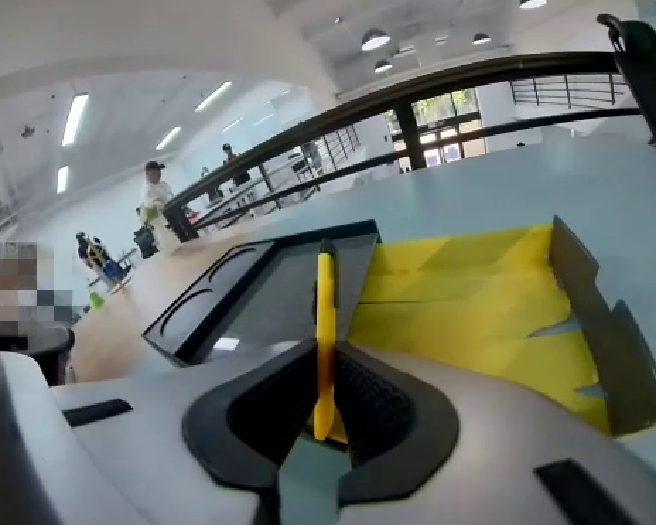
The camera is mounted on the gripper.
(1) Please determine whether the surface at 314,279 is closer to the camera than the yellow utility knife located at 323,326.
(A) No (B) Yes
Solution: A
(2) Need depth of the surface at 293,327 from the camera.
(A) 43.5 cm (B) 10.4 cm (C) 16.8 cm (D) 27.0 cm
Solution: C
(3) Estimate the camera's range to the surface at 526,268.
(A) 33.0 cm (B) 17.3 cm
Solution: B
